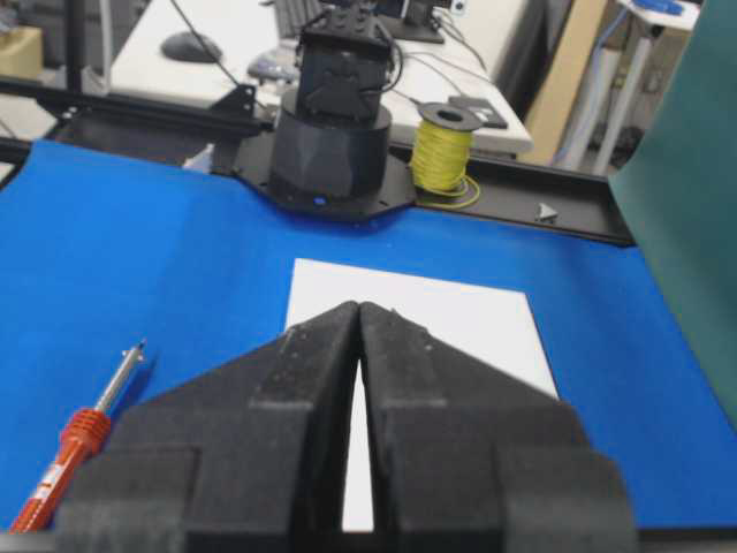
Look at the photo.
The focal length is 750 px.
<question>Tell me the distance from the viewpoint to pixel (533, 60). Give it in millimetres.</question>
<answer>2143 millimetres</answer>
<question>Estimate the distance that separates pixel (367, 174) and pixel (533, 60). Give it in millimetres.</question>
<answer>1531 millimetres</answer>
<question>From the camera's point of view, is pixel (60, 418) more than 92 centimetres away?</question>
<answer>no</answer>
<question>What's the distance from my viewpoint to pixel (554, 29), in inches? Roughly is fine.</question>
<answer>83 inches</answer>
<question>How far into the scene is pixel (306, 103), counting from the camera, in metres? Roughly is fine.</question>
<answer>0.75 metres</answer>
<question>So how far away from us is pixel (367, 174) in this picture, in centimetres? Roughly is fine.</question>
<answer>79 centimetres</answer>
